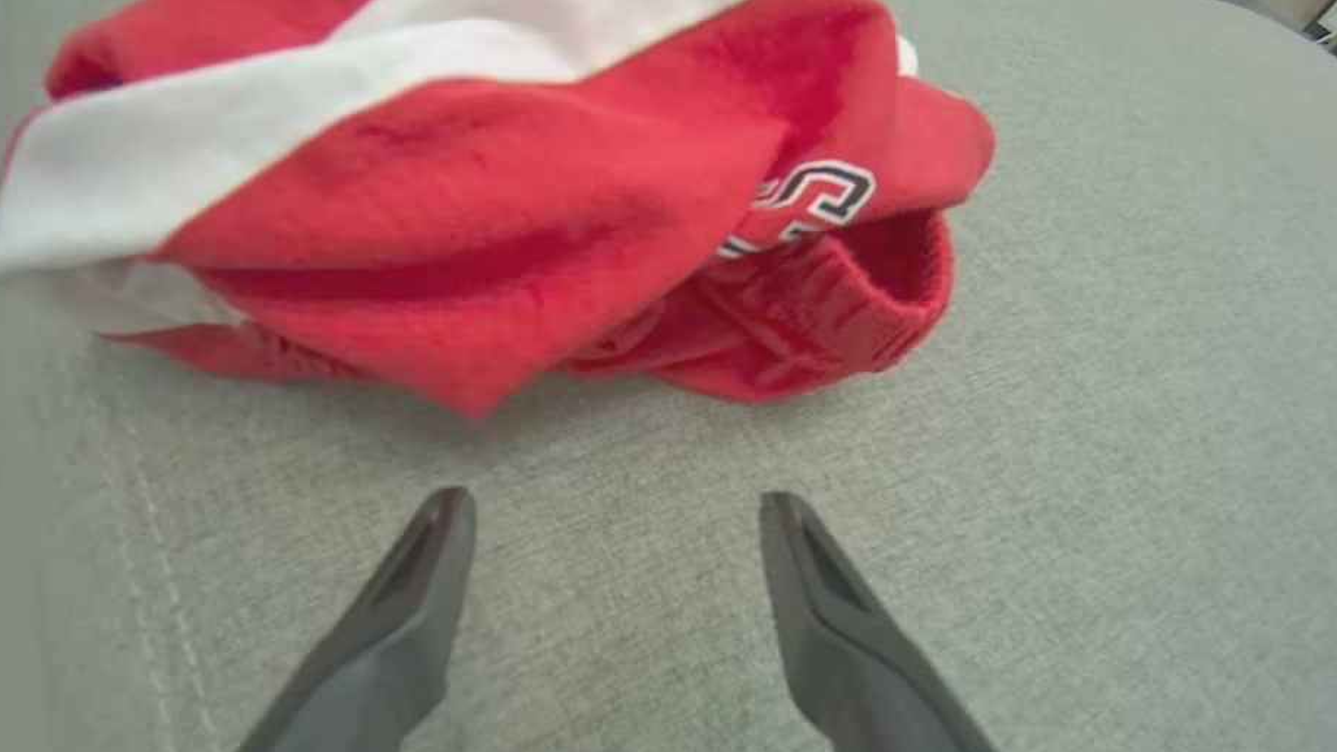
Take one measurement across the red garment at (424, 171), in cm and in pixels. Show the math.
Real size ≈ 17.0 cm
Endpoints: (8, 171), (983, 171)
Size in the image = 983 - 8 = 975 px
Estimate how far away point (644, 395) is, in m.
0.155
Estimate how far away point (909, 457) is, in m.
0.159
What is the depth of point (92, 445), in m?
0.158
